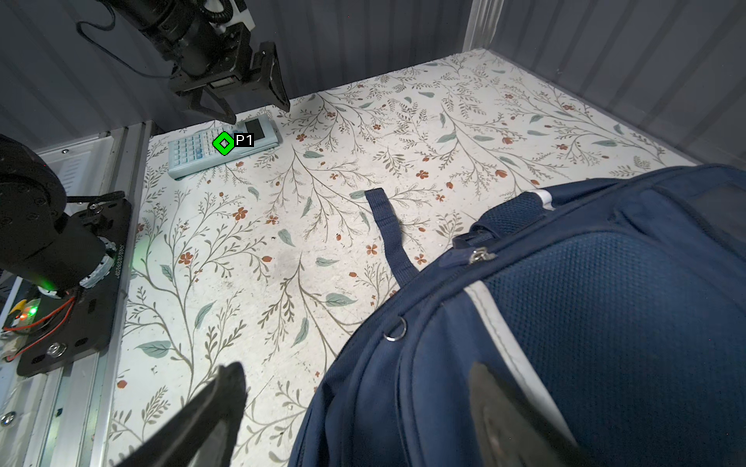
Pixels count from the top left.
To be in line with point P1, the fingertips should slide 204 millimetres to the left.
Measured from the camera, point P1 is 404 millimetres away.
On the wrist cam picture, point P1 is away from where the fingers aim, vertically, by 13 millimetres up.
